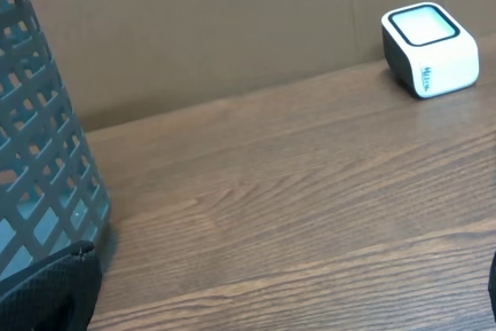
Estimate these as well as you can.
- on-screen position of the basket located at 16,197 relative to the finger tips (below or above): above
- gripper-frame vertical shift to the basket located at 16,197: down by 64 millimetres
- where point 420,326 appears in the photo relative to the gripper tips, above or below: below
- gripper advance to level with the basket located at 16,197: 114 millimetres
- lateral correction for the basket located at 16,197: left
